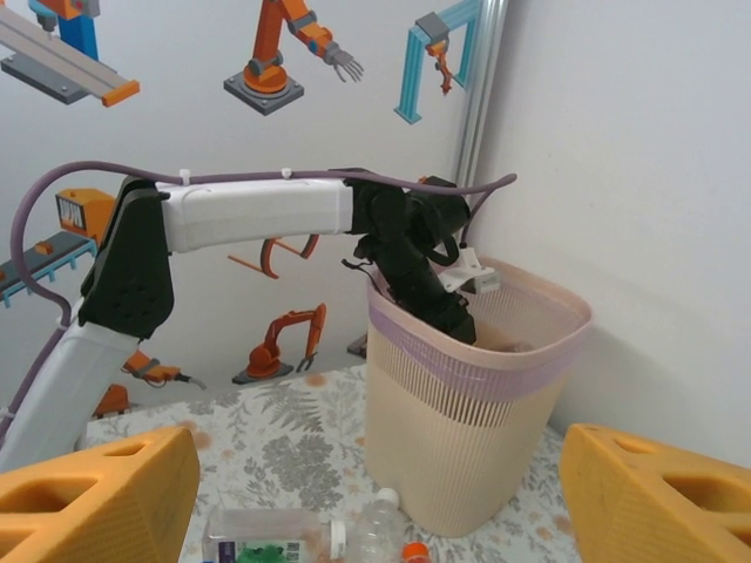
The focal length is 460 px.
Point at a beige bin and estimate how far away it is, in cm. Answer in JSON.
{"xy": [458, 413], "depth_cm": 50.7}
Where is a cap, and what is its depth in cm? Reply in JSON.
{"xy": [390, 495], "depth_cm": 59.6}
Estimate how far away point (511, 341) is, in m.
0.689
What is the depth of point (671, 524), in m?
0.061
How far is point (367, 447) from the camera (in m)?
0.671
